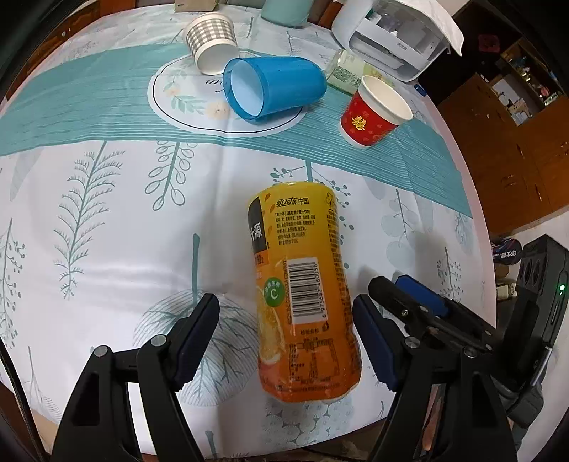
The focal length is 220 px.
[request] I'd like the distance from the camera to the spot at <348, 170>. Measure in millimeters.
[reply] 224 mm from the camera.
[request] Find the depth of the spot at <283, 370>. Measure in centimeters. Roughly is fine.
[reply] The spot at <283, 370> sits about 10 cm away.
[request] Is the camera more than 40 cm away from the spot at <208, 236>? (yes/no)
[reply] no
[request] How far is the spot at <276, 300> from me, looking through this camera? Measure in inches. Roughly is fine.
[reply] About 4 in.
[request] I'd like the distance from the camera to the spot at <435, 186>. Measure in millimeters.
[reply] Its depth is about 295 mm.
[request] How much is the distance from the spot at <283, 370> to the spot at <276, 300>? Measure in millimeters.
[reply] About 37 mm.
